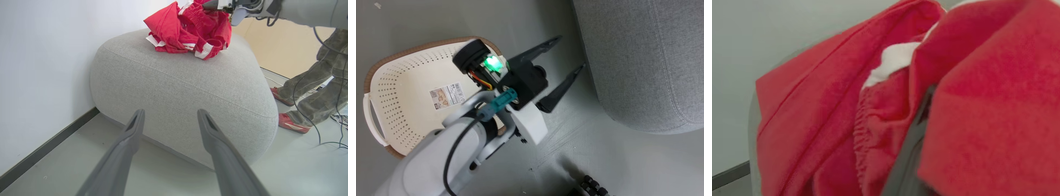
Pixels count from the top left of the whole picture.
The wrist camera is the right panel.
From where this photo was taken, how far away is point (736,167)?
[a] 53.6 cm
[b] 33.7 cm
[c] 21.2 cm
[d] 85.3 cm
a

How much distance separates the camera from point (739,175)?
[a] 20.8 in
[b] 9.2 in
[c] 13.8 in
a

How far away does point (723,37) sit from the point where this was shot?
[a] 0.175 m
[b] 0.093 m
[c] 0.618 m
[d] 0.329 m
d

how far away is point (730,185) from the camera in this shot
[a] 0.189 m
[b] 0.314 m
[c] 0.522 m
c

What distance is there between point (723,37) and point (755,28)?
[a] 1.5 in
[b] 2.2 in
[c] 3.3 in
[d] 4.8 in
a

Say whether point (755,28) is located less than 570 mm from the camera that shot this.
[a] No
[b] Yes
b

